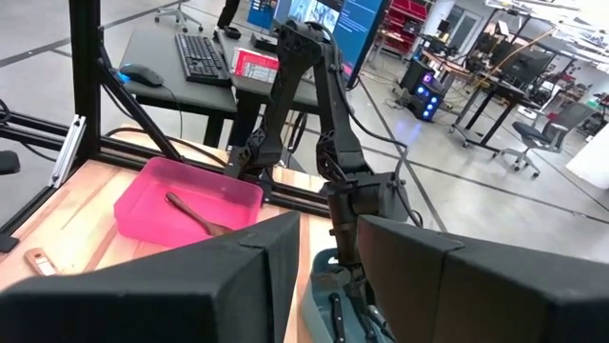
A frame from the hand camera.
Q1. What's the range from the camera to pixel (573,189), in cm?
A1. approx. 483.3 cm

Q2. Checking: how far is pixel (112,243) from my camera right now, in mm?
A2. approx. 554 mm

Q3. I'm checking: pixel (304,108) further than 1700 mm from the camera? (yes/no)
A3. no

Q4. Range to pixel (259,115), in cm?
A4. approx. 106.8 cm

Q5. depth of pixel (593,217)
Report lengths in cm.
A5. approx. 413.0 cm

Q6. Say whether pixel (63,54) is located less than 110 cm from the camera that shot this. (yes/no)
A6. no

